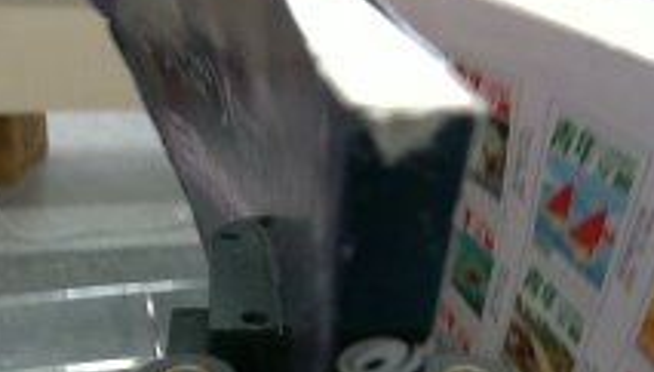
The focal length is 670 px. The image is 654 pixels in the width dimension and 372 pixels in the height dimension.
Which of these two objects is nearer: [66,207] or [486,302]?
[486,302]

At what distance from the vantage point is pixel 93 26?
1.330m

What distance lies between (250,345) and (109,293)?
193 mm

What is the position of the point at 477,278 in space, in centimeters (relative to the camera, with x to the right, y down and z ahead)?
(3.8, 2.4, 17.8)

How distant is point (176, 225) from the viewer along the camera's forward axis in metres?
1.670

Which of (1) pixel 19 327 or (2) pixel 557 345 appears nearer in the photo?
(2) pixel 557 345

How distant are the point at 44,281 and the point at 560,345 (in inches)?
56.68

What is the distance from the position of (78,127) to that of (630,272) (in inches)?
83.47

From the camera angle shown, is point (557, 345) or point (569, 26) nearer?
point (569, 26)

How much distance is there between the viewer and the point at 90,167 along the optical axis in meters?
1.857

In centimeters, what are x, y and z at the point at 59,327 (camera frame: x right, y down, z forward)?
(-10.6, 5.6, 25.1)

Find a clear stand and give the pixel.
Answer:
(29, 330)

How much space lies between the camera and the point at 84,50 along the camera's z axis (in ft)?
4.437

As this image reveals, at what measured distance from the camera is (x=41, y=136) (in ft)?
6.068

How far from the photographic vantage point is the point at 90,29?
1.331m

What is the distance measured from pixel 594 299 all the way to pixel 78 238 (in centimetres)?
157.3

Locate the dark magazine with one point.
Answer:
[360,238]

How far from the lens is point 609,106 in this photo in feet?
0.406

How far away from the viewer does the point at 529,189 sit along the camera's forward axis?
0.151m
